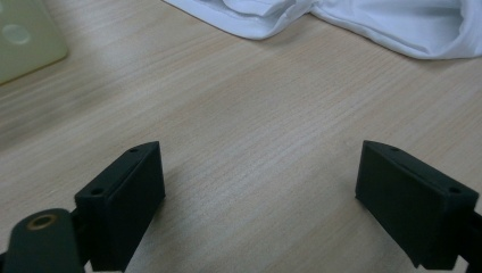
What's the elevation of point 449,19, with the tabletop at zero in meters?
about 0.000 m
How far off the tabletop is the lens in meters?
about 0.106 m
